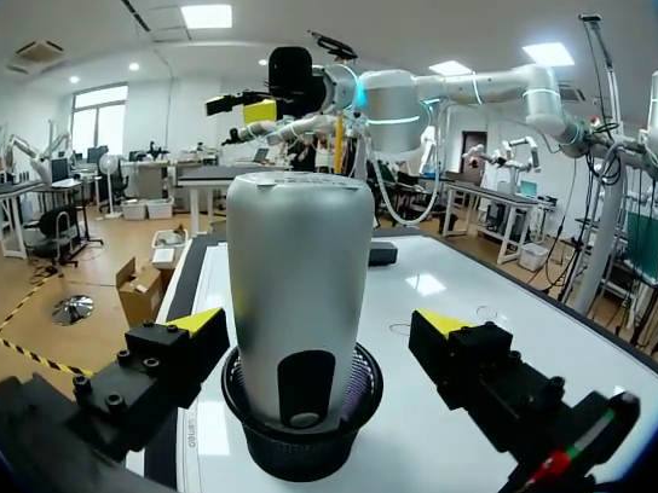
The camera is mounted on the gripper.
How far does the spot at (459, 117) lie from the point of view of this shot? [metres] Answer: 5.001 metres.
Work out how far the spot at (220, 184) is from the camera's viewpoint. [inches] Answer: 55.1 inches.
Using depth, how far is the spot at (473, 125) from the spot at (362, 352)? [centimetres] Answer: 668.2 centimetres.
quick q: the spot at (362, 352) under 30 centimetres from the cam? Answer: Yes.
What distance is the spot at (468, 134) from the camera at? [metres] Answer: 5.168 metres.
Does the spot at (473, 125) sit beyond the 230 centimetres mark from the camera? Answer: Yes.
